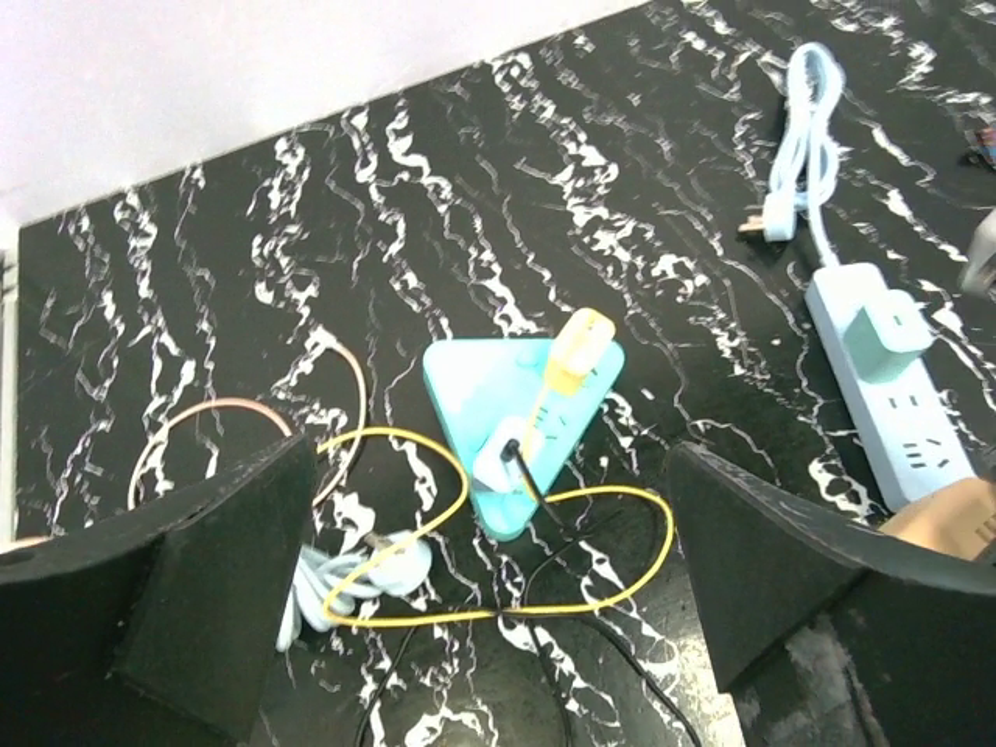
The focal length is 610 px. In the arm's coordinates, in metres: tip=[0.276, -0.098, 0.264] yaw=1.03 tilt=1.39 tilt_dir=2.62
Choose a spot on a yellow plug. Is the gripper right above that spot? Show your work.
Yellow plug: pixel (585, 335)
Going straight down, the gripper lands at: (544, 617)
Error right in the picture ≈ 0.033 m
Error up in the picture ≈ 0.147 m
Picture right, in the arm's axes = (cos(yaw), sin(yaw)) = (cos(1.03), sin(1.03)) = (0.515, 0.857)
Picture up, in the arm's axes = (-sin(yaw), cos(yaw)) = (-0.857, 0.515)
Move = error right × picture right + error up × picture up = 0.033 × (0.515, 0.857) + 0.147 × (-0.857, 0.515) = (-0.109, 0.104) m
Target = tip + move = (0.276, -0.098) + (-0.109, 0.104) = (0.167, 0.006) m
Length of the move = √((-0.109)² + 0.104²) = 0.151 m
Lined up (within 0.02 m)? 0.151 ≥ 0.02, so no
